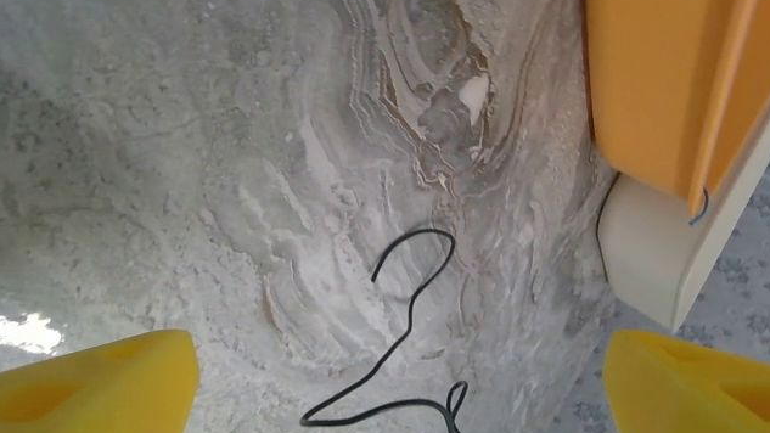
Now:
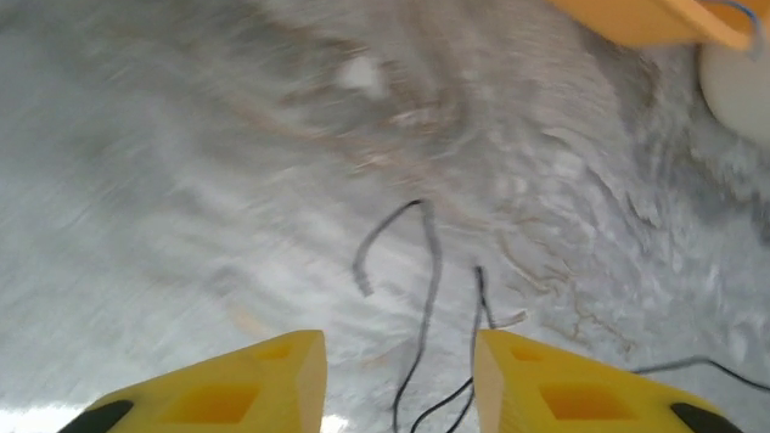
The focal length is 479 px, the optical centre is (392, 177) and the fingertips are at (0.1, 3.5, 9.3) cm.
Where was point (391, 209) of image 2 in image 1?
[424, 230]
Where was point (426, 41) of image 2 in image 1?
[521, 89]
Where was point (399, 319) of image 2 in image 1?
[375, 336]
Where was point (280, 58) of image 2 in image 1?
[437, 43]
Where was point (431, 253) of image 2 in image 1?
[424, 281]
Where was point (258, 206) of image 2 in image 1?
[344, 187]
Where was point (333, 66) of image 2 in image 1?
[465, 75]
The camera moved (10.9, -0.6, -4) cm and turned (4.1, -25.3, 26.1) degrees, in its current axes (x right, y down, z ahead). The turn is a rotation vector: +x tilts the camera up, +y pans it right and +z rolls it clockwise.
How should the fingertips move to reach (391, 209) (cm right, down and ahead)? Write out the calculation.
In image 1: (424, 230)
Lens distortion: small
Corrected for the turn = (424, 230) rotated by (-4.1, 25.3, -26.1) degrees = (686, 199)
Parallax in x = 686 − 391 = 295 px
Pixels from centre = 686 − 392 = 294 px
Depth = (focal length × move right − pixels from centre × move ahead) / parallax = (479 × 10.9 − 294 × (-4)) / 295 = (5221.1 − (-1176)) / 295 = 6397.1 / 295 = 21.7 cm
Right of the camera = (x − centre x) × depth / focal length = (391 − 392) × 21.7 / 479 = 0.0 cm
Down from the camera = (y − centre y) × depth / focal length = (209 − 177) × 21.7 / 479 = 1.4 cm
From the fingertips = (right, down, depth) − fingertips = (0.0, 1.4, 21.7) − (0.1, 3.5, 9.3) = (-0.1, -2.1, 12.4) cm
Between the fingers? no
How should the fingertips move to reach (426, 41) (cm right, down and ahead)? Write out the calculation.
In image 1: (521, 89)
Lens distortion: small
Corrected for the turn = (521, 89) rotated by (-4.1, 25.3, -26.1) degrees = (722, -5)
Parallax in x = 722 − 426 = 296 px
Pixels from centre = 722 − 392 = 330 px
Depth = (focal length × move right − pixels from centre × move ahead) / parallax = (479 × 10.9 − 330 × (-4)) / 296 = (5221.1 − (-1320)) / 296 = 6541.1 / 296 = 22.1 cm
Right of the camera = (x − centre x) × depth / focal length = (426 − 392) × 22.1 / 479 = 1.6 cm
Down from the camera = (y − centre y) × depth / focal length = (41 − 177) × 22.1 / 479 = -6.3 cm
From the fingertips = (right, down, depth) − fingertips = (1.6, -6.3, 22.1) − (0.1, 3.5, 9.3) = (1.5, -9.8, 12.8) cm
Between the fingers? no
